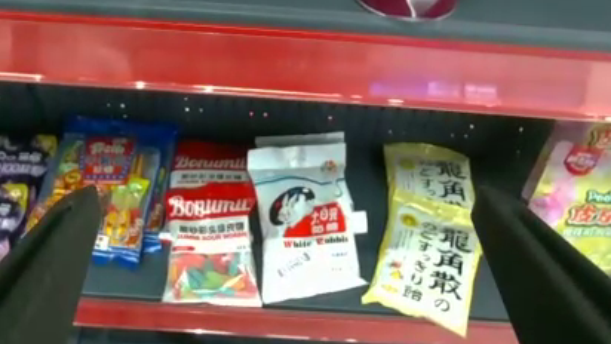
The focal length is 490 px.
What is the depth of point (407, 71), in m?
0.284
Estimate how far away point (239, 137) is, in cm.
77.7
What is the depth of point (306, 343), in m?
1.014
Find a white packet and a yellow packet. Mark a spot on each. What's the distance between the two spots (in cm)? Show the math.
White packet: at (297, 174), depth ≈ 68.3 cm
Yellow packet: at (429, 255), depth ≈ 65.8 cm
Difference across the image ≈ 20.8 cm
Depth difference = 68.3 - 65.8 = 2.5 cm
Total distance = √(difference across the image² + depth difference²) = √(20.8² + 2.5²) = 20.9 cm
